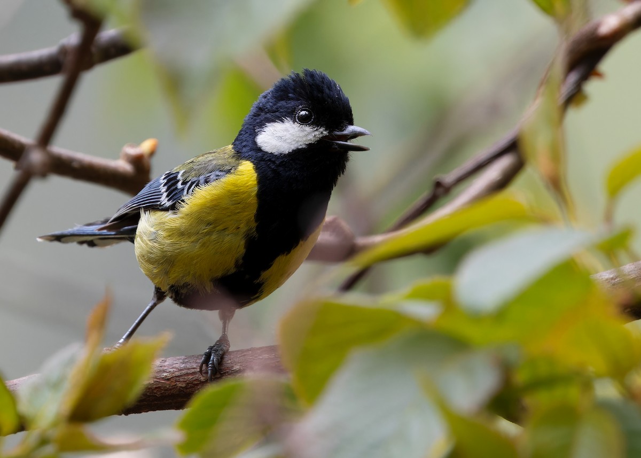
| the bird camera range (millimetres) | 254 |
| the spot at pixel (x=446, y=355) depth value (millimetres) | 129 |
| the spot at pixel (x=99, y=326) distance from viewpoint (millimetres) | 134 |
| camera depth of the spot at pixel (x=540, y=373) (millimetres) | 132 |
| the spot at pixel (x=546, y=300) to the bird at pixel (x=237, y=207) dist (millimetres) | 137 |
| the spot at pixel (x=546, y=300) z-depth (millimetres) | 128 |
